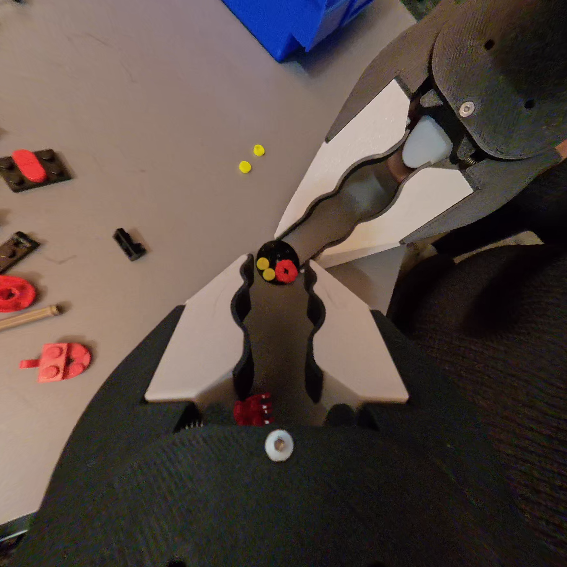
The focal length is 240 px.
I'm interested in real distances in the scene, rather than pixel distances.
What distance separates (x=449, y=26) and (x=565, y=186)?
0.859 feet

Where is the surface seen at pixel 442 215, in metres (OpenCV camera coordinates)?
(0.083, -0.036, 0.125)

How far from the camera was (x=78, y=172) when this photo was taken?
0.13 metres

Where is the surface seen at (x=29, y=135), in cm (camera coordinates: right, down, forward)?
(-13.0, -7.6, 12.2)

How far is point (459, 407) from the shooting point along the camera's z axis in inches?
2.41

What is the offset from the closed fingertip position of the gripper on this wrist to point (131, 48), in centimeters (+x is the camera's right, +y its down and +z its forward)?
(-9.8, -13.7, 0.0)

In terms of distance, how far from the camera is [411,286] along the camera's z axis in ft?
0.77

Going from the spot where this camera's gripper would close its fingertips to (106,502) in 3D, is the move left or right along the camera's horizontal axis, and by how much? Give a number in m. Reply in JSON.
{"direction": "left", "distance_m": 0.032}

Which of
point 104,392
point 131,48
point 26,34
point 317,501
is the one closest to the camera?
point 317,501

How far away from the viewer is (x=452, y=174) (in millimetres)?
119

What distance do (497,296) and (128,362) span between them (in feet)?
0.75

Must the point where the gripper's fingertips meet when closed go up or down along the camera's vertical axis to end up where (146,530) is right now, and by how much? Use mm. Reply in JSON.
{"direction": "down", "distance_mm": 55}

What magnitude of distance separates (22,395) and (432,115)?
0.773 feet

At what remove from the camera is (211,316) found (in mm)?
90

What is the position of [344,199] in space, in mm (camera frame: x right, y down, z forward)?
(53, -73, 207)

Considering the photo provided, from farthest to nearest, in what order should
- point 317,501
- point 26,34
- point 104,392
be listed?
1. point 26,34
2. point 104,392
3. point 317,501

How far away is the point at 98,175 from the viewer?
13.2 centimetres

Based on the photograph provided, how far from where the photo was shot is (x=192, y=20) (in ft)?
0.58

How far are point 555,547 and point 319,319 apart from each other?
0.482 feet

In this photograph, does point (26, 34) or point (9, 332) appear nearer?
point (9, 332)

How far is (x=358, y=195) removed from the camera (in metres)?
0.21

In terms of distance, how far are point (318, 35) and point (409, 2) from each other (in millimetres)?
2916

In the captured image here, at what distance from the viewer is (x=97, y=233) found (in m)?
0.13

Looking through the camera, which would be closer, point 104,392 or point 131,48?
point 104,392

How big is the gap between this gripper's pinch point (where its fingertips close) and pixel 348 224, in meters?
0.08

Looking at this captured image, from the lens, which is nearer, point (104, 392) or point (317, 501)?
point (317, 501)

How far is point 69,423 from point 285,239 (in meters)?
0.15
